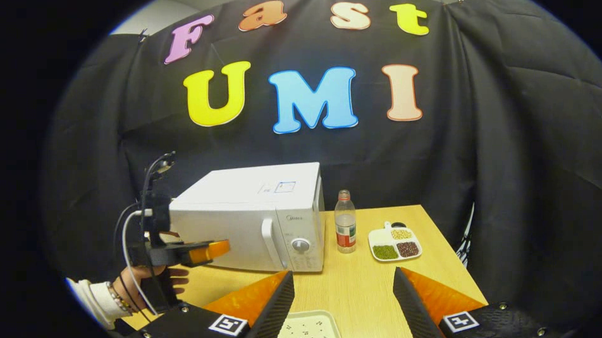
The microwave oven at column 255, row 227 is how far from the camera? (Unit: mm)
428 mm
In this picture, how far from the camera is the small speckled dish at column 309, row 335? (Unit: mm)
280 mm
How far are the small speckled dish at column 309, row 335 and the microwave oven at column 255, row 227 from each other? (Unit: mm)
299 mm
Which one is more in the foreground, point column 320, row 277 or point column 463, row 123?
point column 320, row 277
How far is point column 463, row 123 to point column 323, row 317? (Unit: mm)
917 mm
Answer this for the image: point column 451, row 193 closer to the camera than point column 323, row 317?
no
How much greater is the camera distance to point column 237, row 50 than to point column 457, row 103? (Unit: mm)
97 mm
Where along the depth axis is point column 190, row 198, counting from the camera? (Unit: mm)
492 mm
